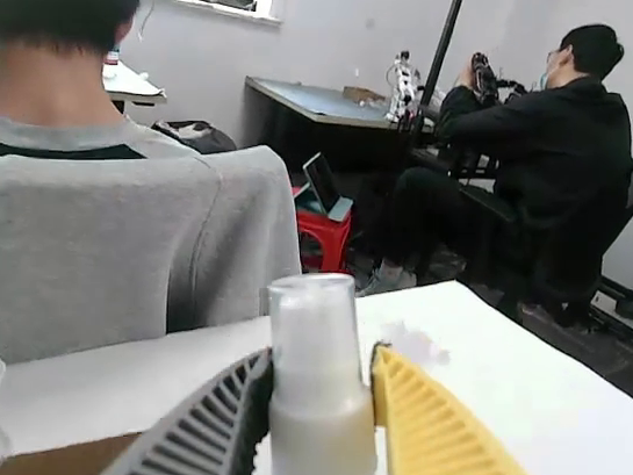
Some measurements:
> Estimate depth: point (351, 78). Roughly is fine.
Somewhere near 2857 millimetres.
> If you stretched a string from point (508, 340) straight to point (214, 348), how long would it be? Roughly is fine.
About 357 millimetres apart.
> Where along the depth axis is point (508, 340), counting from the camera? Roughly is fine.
Maybe 638 millimetres.
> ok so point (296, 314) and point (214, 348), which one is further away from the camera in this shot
Point (214, 348) is the farther one.
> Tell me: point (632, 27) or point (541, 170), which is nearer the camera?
Point (541, 170).
